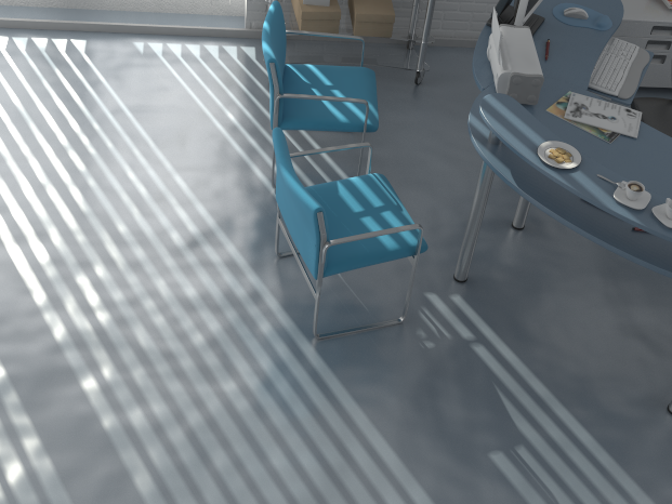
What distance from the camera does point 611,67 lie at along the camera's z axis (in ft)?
13.9

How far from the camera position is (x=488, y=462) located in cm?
351

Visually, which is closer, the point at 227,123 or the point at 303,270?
the point at 303,270

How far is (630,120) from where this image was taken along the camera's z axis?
3.85m

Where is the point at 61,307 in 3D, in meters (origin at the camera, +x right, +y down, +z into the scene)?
(-1.09, 0.22, 3.88)

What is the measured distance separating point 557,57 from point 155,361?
214 cm

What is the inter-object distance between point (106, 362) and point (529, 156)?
1.76 meters

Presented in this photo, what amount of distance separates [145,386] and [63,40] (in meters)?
2.42

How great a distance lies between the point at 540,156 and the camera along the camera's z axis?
3.38 meters

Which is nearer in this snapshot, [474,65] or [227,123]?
[474,65]

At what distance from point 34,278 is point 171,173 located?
864mm

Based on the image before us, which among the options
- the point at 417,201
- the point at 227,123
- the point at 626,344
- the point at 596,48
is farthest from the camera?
the point at 227,123

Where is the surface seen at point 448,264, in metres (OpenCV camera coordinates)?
(0.50, 0.06, 4.26)

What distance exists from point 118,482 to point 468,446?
1.26m

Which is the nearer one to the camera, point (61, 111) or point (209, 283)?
point (209, 283)

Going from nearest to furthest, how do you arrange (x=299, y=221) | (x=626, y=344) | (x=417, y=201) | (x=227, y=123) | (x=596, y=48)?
(x=299, y=221), (x=626, y=344), (x=596, y=48), (x=417, y=201), (x=227, y=123)

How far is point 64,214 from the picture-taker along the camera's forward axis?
4270 mm

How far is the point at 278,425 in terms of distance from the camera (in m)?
3.55

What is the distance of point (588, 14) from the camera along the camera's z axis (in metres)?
4.47

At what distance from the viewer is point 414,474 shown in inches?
136

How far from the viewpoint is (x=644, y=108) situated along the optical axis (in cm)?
452

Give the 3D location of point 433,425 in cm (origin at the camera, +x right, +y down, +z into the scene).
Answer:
(37, 66, 361)

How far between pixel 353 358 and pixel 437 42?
8.06 ft
